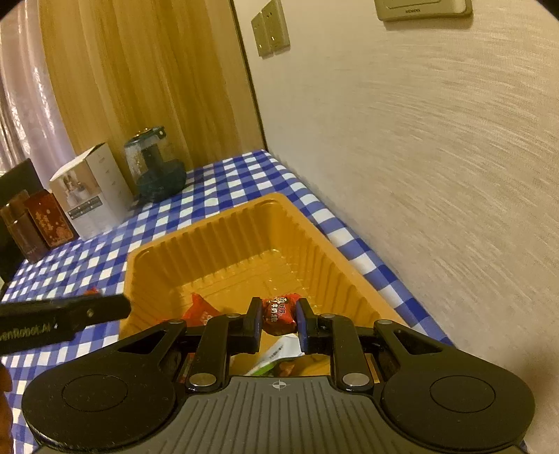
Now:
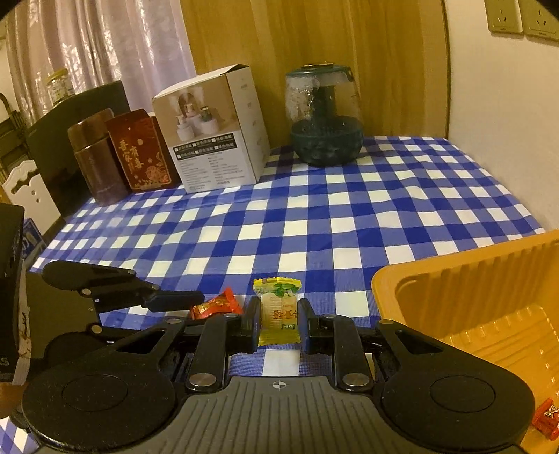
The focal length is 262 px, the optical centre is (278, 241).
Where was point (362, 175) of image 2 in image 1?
[182, 200]
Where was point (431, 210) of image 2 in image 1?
[216, 211]
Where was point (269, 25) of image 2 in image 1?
[113, 107]
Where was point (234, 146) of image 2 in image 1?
[101, 203]
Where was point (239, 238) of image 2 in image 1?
[107, 260]
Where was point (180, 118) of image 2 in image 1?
[67, 192]
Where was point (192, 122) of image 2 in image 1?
[74, 193]
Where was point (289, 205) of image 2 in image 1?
[134, 233]
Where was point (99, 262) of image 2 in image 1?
[36, 297]
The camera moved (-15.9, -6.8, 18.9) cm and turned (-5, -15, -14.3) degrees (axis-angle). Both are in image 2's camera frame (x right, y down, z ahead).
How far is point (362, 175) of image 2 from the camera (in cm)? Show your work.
Same point in image 1: (182, 200)
Lens distortion: too large to triangulate
Depth by eye ≈ 37.5 cm
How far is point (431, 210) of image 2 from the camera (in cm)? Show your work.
Same point in image 1: (216, 211)
Lens distortion: too large to triangulate
Depth by eye ≈ 28.5 cm
